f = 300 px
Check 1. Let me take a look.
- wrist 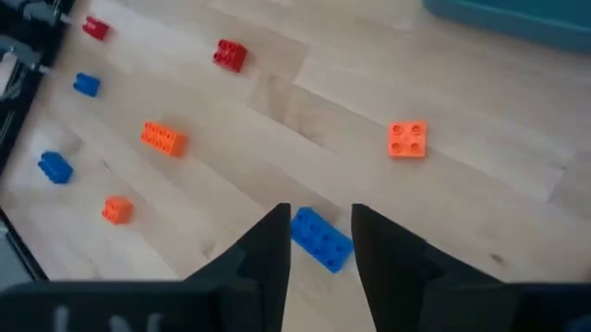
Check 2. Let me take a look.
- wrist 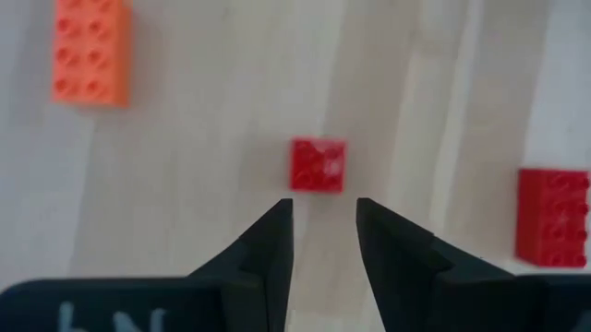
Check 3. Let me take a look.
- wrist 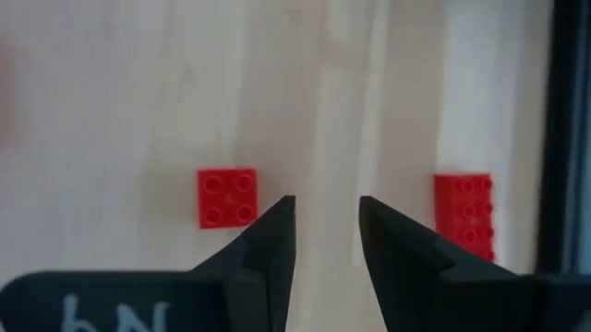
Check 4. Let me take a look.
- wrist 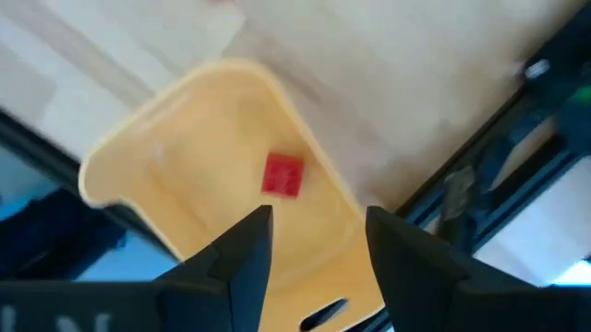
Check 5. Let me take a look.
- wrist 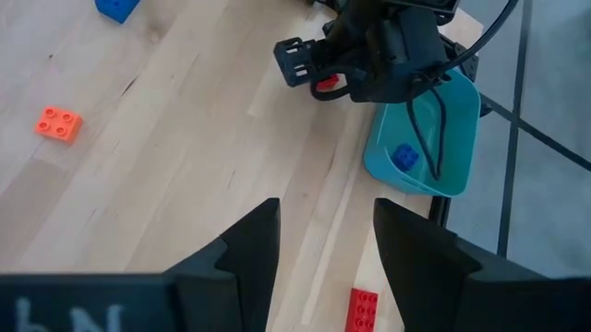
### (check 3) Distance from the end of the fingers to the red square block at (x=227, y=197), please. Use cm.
6.7

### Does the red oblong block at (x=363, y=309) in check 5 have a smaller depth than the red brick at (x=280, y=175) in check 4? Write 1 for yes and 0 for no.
0

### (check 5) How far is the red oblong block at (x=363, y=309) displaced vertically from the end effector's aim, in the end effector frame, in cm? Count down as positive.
26.6

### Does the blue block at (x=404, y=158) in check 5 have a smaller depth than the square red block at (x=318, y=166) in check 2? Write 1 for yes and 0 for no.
0

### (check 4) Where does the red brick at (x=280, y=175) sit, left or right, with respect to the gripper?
left

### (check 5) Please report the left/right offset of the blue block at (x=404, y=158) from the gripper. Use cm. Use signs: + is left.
-16.5

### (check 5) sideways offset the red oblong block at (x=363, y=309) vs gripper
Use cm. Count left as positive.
-8.3

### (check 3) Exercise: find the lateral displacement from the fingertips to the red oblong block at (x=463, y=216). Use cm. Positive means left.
-10.2

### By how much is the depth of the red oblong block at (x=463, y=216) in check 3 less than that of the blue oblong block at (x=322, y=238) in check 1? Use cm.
9.5

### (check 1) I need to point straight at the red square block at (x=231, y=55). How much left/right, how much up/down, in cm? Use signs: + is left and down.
[8.8, -5.3]

